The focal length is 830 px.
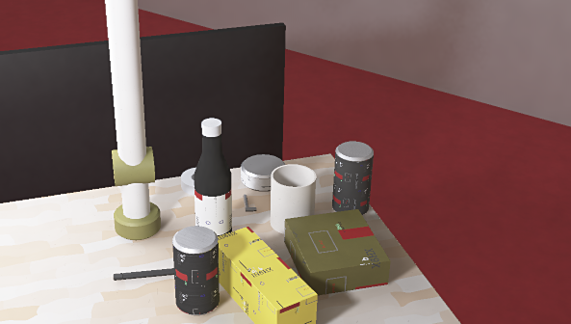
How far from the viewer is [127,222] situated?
1.377 metres

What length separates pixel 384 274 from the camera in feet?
4.249

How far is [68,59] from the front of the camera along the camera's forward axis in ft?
5.664

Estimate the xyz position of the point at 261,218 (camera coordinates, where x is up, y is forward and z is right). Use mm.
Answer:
(-99, 1458, -42)

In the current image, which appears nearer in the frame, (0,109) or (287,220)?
(287,220)

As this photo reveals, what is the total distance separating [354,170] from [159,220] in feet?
1.128

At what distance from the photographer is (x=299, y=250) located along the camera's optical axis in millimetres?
1301

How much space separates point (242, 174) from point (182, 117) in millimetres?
393

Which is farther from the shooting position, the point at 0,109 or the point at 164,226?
the point at 0,109

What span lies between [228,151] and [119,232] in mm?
611

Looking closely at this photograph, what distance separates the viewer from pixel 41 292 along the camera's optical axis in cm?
127.0

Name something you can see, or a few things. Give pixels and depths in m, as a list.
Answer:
- pencil (143, 274): 1.302 m
- box (336, 252): 1.299 m
- can (259, 172): 1.526 m

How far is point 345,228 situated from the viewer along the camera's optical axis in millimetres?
1356

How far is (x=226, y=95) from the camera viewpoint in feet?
6.206

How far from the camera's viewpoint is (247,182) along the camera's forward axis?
1.532 meters

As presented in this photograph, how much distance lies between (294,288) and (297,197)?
0.230 metres

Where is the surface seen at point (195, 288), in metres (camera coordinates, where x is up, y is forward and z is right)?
(-0.184, 1.203, -0.130)
